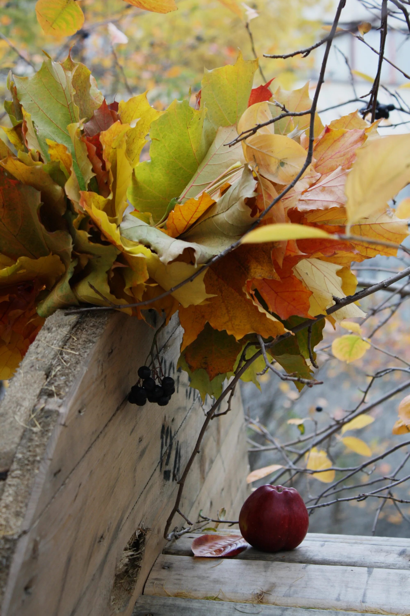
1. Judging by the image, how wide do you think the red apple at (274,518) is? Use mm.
79 mm
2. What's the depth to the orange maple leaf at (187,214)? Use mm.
678 mm
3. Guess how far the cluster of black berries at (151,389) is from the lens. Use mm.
725 mm
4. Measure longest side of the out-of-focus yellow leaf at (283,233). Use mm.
58 mm
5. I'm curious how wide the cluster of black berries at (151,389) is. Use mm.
45 mm
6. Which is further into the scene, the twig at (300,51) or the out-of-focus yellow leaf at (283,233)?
the twig
